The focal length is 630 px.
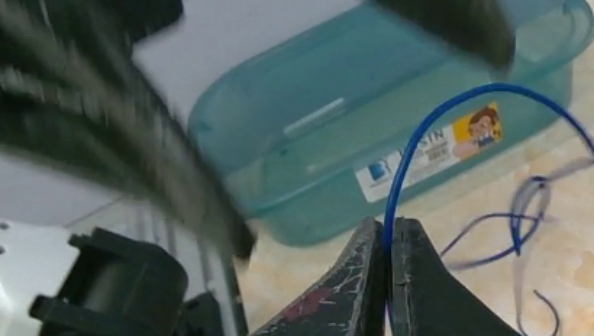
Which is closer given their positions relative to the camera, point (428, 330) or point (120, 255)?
point (428, 330)

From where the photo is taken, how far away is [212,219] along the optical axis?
0.115 meters

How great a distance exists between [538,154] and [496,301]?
0.494 feet

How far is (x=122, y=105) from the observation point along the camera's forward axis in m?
0.111

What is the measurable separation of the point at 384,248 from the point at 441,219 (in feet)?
1.297

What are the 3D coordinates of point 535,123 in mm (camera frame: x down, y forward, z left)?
(-38, 512, -204)

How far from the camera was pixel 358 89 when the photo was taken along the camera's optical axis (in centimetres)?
67.6

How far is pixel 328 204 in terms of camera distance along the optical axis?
0.504 meters

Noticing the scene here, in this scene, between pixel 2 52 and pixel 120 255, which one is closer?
pixel 2 52

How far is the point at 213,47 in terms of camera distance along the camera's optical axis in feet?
2.176

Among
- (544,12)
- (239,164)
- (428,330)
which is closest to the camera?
(428,330)

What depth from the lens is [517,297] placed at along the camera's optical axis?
417mm

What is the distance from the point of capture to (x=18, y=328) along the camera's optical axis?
0.361 meters

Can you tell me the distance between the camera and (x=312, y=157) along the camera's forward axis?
644 millimetres

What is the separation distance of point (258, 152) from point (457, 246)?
0.267 m

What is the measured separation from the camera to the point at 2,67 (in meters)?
0.138

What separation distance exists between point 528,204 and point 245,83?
12.77 inches

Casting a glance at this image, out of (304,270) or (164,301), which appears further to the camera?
(304,270)

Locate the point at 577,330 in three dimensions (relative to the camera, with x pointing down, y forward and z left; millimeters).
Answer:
(105, 379, -178)

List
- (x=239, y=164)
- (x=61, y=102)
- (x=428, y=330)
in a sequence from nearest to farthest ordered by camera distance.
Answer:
(x=428, y=330), (x=61, y=102), (x=239, y=164)

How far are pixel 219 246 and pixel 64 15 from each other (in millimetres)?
47

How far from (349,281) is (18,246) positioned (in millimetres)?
324

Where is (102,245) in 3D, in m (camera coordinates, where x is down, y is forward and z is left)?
(0.045, 0.398, 0.112)
